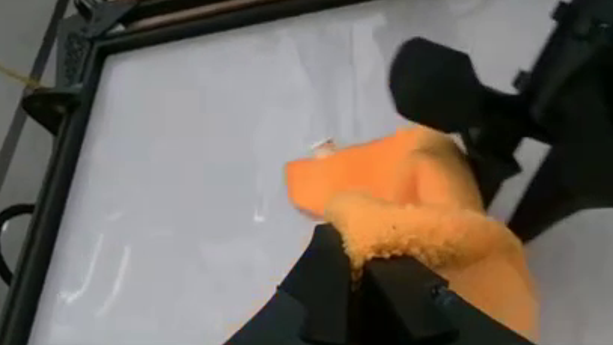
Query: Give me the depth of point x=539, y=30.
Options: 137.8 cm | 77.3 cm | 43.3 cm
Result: 43.3 cm
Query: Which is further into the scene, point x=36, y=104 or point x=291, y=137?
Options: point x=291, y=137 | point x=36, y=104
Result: point x=36, y=104
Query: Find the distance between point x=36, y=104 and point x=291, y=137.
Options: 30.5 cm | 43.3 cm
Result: 30.5 cm
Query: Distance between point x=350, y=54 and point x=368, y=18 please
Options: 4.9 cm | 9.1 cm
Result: 4.9 cm
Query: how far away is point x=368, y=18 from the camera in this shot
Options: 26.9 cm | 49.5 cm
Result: 49.5 cm
